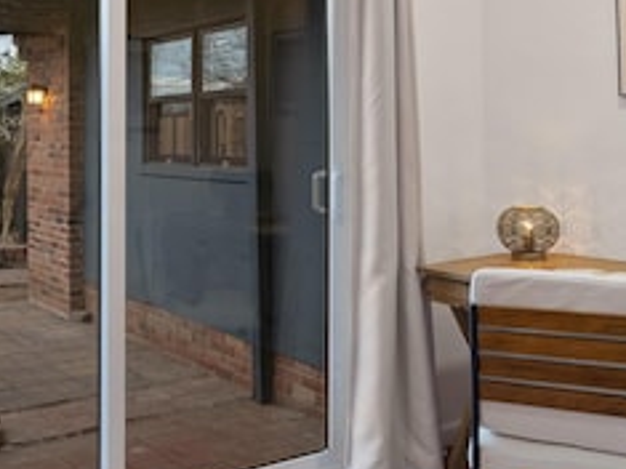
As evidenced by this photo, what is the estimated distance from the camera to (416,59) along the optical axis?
3354mm

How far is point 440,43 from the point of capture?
3.49 m

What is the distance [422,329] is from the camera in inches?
123

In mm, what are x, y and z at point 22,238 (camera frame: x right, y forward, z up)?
(-938, 2569, -13)

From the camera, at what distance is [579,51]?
10.9ft

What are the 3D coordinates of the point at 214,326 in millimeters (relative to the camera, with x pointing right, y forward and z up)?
(-382, 3141, -337)

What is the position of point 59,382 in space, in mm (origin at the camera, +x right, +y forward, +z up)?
(-856, 2748, -492)

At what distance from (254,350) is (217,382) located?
0.20 m

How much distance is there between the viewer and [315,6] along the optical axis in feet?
10.6

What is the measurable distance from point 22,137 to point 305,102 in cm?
118

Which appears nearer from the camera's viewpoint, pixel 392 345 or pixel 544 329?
pixel 544 329

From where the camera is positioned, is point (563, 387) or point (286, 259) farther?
point (286, 259)

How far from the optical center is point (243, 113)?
3.08m

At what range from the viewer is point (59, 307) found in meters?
2.69

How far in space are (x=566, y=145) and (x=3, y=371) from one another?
228 cm

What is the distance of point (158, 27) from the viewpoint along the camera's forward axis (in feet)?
9.06

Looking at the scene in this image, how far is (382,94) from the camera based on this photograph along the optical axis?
3.00 meters

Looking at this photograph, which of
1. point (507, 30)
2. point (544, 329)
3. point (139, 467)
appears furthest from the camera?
point (507, 30)

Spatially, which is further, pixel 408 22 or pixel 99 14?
pixel 408 22

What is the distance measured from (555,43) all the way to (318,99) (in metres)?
0.97

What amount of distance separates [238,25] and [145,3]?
1.49ft

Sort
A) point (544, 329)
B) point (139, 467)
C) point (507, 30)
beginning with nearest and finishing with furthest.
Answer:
point (544, 329) → point (139, 467) → point (507, 30)

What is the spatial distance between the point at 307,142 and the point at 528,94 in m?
0.95
